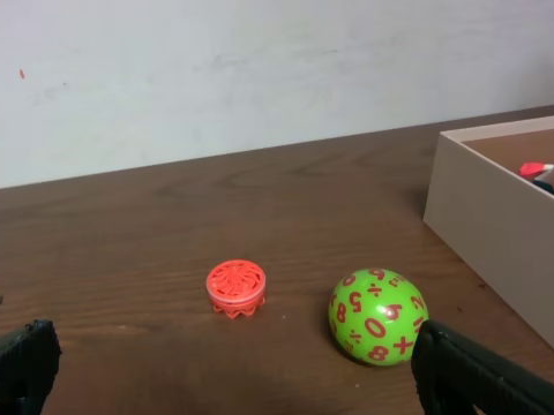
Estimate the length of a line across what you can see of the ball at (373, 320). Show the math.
Physical size: about 6.4 cm
Opposite edges: (356, 359), (396, 272)
Size in the image = sqrt((396 - 356)^2 + (359 - 272)^2) = 96 px
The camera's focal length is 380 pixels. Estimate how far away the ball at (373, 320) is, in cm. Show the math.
Distance = focal length * physical size / size in the image = 380 * 6.4 / 96 = 25.3 cm
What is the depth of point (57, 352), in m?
0.098
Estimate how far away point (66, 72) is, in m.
0.519
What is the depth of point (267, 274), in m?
0.361
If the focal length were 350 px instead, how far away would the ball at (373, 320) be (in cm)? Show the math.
Distance = focal length * physical size / size in the image = 350 * 6.4 / 96 = 23.3 cm
